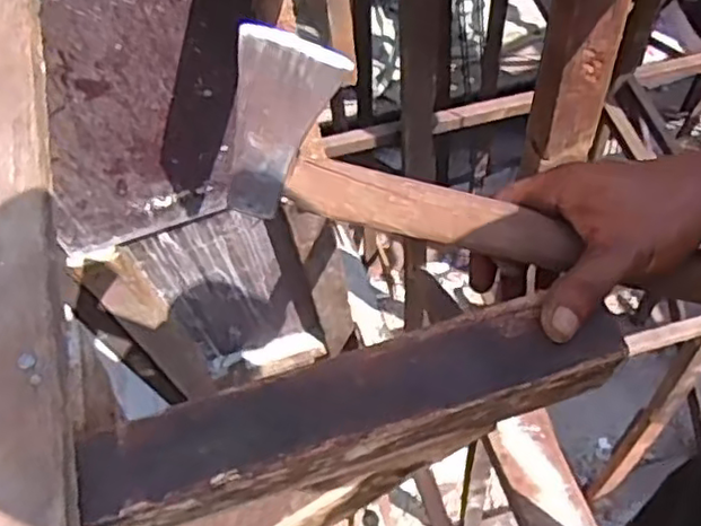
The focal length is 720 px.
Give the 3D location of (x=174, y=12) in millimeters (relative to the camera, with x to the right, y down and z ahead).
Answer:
(-195, -279, 806)

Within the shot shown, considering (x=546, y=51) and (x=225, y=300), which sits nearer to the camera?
(x=546, y=51)

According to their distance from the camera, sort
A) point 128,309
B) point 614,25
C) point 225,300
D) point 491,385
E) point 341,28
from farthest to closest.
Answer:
point 225,300, point 128,309, point 614,25, point 341,28, point 491,385

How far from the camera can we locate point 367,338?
1.568 m

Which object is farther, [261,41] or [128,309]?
[128,309]

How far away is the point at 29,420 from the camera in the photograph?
341mm

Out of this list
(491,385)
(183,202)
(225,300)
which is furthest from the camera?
(225,300)

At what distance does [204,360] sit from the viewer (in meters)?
1.537

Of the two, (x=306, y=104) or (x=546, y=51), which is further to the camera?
(x=546, y=51)

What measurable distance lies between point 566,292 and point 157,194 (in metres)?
0.786

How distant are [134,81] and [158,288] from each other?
49.0 centimetres

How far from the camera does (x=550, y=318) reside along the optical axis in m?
0.359

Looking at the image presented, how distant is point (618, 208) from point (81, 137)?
2.395 feet

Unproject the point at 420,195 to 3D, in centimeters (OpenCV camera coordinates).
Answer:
(3.9, -3.8, 40.0)

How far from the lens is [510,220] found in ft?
1.319

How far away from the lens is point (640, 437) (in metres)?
2.195

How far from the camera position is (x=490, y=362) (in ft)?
1.208

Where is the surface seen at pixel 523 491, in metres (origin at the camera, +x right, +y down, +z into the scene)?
(0.304, 0.402, 1.256)

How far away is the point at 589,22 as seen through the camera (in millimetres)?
719

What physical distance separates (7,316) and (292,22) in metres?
0.550

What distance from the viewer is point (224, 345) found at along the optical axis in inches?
60.66

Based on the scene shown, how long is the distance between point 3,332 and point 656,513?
0.710 meters

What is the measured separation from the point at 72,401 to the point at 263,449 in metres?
0.104
